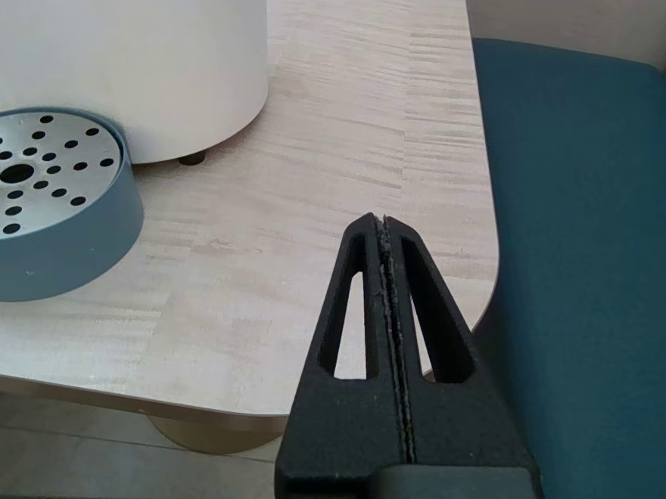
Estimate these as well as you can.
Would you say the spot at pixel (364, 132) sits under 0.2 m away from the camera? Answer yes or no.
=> No.
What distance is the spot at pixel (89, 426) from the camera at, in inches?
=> Looks like 40.8 in.
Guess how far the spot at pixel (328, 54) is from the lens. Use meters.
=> Around 0.499 m.
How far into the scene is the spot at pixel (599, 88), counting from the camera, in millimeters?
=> It's about 1092 mm away.
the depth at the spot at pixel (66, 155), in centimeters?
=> 28.8 cm, roughly.
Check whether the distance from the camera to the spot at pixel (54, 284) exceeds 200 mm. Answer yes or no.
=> Yes.
